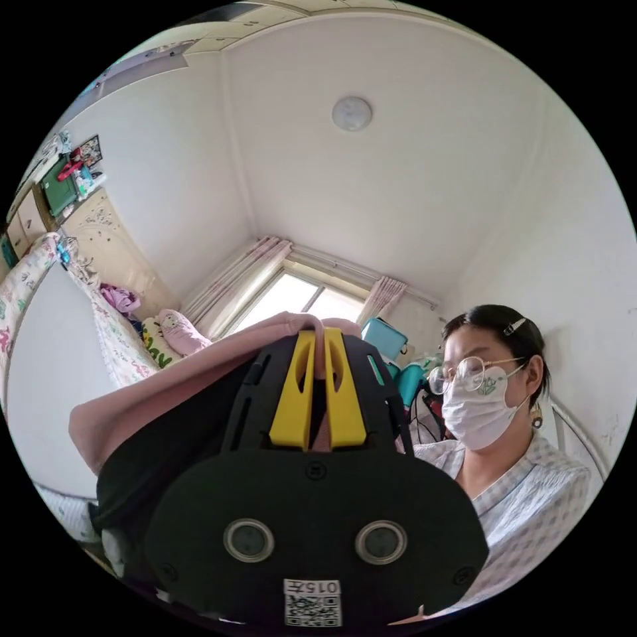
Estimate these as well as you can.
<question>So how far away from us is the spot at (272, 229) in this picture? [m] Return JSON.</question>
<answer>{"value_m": 2.66}</answer>
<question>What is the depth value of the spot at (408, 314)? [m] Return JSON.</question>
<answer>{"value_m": 2.26}</answer>
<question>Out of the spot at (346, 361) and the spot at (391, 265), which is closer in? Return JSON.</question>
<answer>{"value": "spot at (346, 361)"}</answer>
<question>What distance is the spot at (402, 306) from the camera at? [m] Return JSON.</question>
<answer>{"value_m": 2.30}</answer>
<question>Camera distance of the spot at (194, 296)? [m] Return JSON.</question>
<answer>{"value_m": 2.18}</answer>
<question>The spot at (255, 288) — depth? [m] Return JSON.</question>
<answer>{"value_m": 2.42}</answer>
